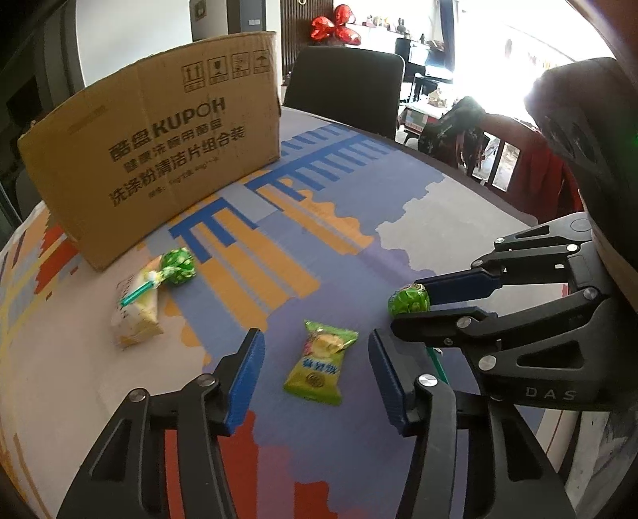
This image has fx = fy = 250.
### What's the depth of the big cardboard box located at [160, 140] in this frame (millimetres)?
140 millimetres from the camera.

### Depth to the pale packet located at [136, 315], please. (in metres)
I'd estimate 0.11 metres.

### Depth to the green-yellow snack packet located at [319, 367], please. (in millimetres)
116 millimetres from the camera.

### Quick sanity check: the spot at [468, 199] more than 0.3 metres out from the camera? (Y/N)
N

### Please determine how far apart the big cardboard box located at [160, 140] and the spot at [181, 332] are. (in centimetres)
I get 14 centimetres.

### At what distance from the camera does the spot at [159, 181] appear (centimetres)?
That's 16 centimetres.

